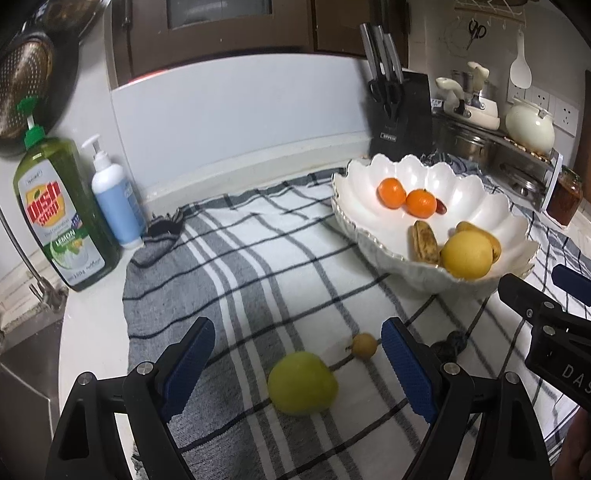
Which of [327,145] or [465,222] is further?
[327,145]

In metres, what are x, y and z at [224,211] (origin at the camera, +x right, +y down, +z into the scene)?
(-0.110, -0.044, 0.358)

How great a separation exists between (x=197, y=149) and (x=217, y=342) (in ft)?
1.041

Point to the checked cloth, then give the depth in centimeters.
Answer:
(239, 263), 27.9 centimeters

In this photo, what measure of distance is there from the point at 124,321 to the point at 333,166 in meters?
0.474

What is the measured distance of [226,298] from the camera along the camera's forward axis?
23.9 cm

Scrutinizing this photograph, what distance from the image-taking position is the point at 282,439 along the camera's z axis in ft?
0.423

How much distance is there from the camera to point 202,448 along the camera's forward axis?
0.385 feet

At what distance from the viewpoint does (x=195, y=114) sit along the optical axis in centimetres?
33.2

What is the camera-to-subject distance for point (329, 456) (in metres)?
0.116

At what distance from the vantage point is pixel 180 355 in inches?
2.92

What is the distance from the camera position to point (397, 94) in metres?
0.380

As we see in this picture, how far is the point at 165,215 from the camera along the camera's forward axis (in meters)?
0.372

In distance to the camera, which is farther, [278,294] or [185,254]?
[185,254]

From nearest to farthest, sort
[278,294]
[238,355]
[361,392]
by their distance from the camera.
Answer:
[361,392]
[238,355]
[278,294]

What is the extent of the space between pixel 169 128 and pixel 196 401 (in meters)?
0.378

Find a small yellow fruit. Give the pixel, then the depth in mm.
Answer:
(365,345), 171 mm

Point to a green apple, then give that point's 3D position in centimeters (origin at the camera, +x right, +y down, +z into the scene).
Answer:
[302,382], at (0.4, 8.8, 12.9)

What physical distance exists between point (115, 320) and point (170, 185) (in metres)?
0.247

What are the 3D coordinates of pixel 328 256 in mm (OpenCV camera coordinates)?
(39, 19, 281)
